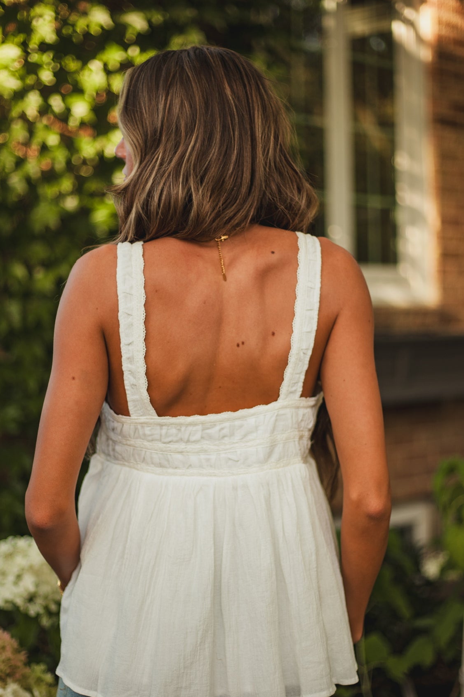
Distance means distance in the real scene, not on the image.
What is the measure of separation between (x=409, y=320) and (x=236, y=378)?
3.88 metres

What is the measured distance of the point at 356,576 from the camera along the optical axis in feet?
4.73

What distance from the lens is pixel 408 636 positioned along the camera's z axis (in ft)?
10.0

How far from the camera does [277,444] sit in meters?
1.36

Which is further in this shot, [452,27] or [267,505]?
[452,27]

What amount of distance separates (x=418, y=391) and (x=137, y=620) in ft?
12.3

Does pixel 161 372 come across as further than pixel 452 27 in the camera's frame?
No

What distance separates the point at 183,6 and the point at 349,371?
8.36ft

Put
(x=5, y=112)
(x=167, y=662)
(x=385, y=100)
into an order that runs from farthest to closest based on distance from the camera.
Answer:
(x=385, y=100) > (x=5, y=112) > (x=167, y=662)

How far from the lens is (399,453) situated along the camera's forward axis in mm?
4905

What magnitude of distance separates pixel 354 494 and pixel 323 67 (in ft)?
13.3

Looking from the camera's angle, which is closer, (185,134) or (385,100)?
(185,134)

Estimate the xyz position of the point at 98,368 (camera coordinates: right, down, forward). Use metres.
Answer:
(-0.21, 0.03, 1.25)

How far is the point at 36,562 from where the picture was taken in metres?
2.12

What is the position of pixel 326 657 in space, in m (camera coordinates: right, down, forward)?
(0.16, 0.52, 1.33)

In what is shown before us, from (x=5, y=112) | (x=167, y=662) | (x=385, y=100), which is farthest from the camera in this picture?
(x=385, y=100)

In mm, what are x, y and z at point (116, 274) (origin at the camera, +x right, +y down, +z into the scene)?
(-183, -117, 1248)

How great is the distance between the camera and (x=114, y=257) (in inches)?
49.8

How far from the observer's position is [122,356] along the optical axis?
1.25 metres

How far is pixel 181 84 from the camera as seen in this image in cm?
130

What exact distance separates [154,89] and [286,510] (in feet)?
2.42

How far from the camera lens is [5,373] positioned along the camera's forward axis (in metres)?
3.05

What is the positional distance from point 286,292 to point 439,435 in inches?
161
